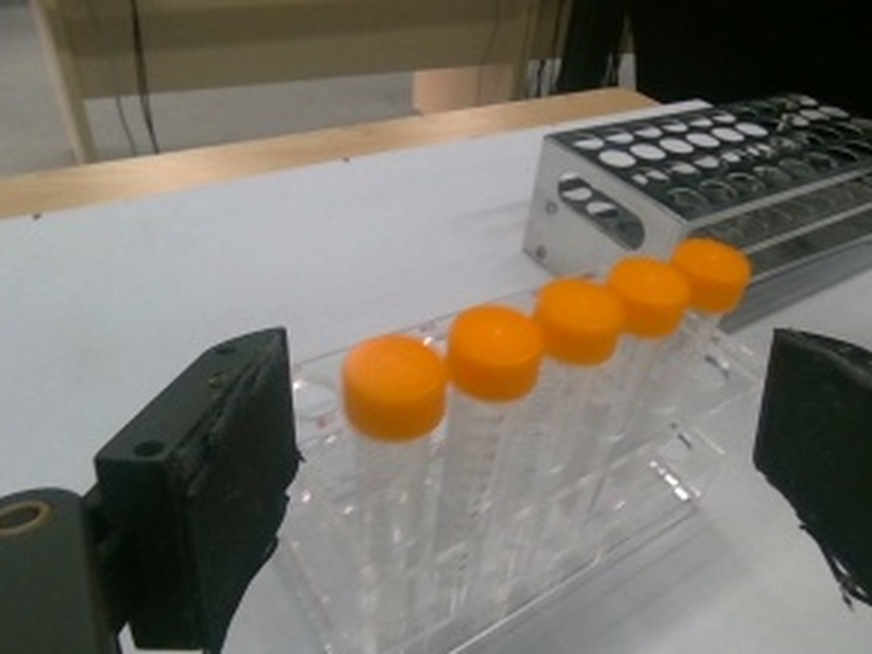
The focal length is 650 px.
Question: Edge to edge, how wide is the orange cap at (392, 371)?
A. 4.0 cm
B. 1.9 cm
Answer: B. 1.9 cm

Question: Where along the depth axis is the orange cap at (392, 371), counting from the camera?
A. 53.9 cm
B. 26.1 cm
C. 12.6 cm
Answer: C. 12.6 cm

